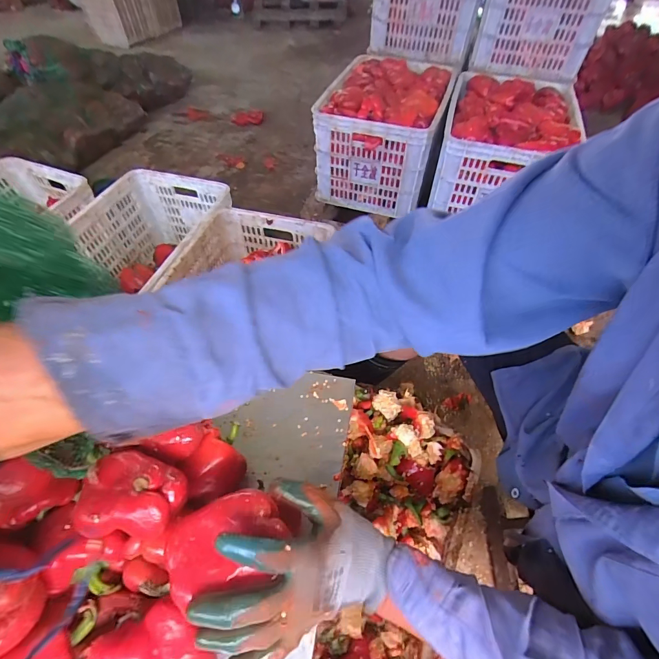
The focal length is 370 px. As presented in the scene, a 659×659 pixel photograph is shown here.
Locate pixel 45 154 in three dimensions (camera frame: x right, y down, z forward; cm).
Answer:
(-114.7, -70.9, 147.5)

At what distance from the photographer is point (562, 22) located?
110.6 cm

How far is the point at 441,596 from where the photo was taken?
0.339 meters

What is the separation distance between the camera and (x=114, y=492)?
1.153ft

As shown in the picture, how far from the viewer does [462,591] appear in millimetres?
338

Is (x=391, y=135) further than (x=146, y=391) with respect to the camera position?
Yes

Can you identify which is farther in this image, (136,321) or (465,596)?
(465,596)

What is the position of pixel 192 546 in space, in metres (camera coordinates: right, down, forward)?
(-0.123, 0.194, 0.327)

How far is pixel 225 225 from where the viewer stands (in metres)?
1.038

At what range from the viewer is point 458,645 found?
32.1 cm

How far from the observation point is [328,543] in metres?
0.342

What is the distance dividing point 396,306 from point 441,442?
1.369 feet

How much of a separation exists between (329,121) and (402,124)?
0.208m

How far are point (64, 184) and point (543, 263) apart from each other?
4.548 feet

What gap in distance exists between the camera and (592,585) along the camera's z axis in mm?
334

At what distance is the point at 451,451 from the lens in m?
0.600

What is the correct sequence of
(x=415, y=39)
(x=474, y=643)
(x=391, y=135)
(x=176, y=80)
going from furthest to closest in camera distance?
(x=176, y=80) → (x=415, y=39) → (x=391, y=135) → (x=474, y=643)

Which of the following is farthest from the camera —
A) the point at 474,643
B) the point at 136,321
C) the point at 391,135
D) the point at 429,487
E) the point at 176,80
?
the point at 176,80

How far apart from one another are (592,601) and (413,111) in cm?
113.3

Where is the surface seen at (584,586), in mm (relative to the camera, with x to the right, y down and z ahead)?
(242, 244, 346)

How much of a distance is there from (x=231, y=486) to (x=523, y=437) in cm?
39.5

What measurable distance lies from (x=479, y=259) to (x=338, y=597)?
326mm

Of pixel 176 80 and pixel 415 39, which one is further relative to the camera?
pixel 176 80
